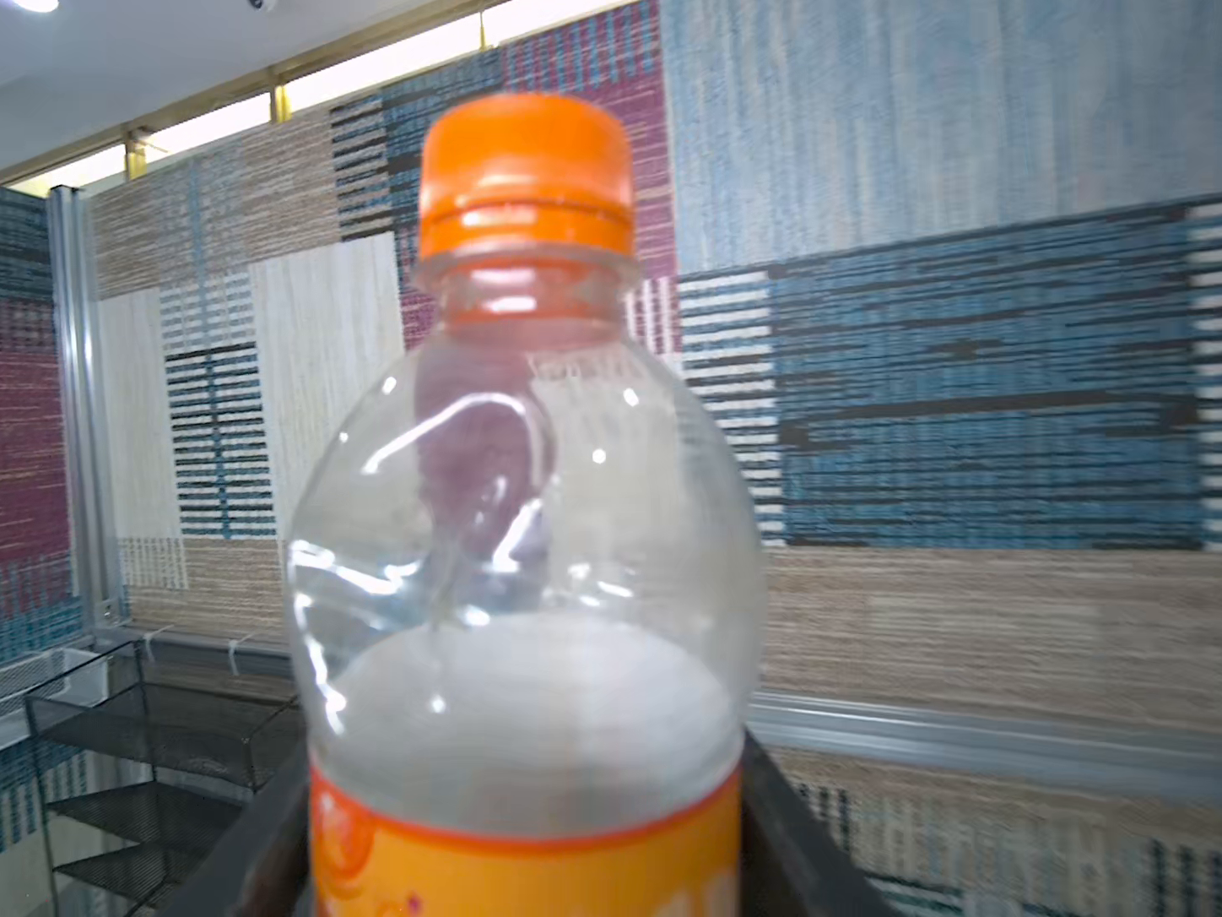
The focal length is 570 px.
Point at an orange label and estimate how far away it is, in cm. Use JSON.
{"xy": [389, 869], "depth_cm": 5.8}
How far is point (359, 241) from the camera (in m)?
0.581
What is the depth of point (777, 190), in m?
0.440
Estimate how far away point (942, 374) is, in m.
0.414
